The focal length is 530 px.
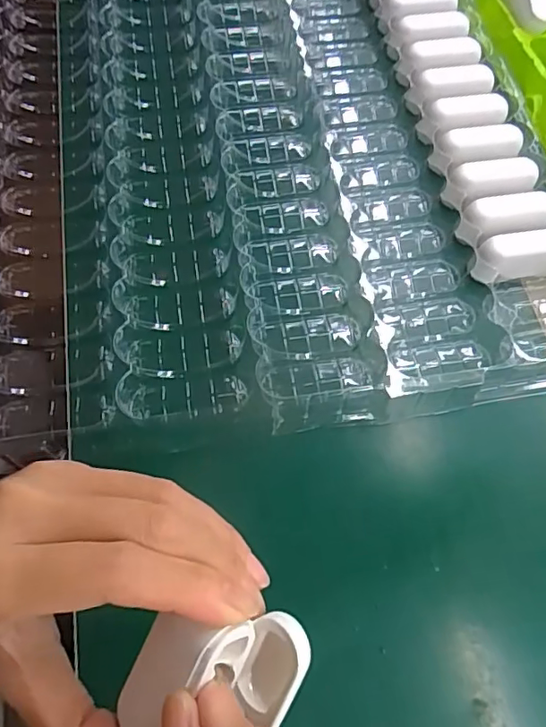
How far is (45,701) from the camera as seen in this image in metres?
0.18

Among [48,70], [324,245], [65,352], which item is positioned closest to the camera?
[65,352]

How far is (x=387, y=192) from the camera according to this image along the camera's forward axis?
1.227 feet

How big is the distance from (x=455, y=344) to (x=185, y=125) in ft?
0.82

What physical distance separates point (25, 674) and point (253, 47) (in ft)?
1.45

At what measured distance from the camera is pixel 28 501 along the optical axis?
0.18 metres

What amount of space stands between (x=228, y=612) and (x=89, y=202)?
0.28 metres

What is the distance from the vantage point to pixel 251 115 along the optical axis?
0.39 metres

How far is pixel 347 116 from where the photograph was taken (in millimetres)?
401

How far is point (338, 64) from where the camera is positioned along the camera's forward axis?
1.384 feet

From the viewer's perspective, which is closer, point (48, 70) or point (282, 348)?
point (282, 348)

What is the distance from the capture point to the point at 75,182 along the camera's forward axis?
361 mm

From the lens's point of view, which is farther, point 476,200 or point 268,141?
point 268,141

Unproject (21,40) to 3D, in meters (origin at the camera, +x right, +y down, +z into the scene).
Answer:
(-0.197, -0.253, 0.403)

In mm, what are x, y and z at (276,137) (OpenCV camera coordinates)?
(2, -170, 390)

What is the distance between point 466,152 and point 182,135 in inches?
8.06

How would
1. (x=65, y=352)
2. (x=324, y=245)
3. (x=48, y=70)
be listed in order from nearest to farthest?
(x=65, y=352) → (x=324, y=245) → (x=48, y=70)

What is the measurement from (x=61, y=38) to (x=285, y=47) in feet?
0.59

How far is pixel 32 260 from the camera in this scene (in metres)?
0.34

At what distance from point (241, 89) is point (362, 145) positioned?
107 mm

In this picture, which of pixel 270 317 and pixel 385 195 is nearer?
pixel 270 317

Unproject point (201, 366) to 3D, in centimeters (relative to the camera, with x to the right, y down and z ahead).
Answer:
(-4.2, 0.1, 31.6)

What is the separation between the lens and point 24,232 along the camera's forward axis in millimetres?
345
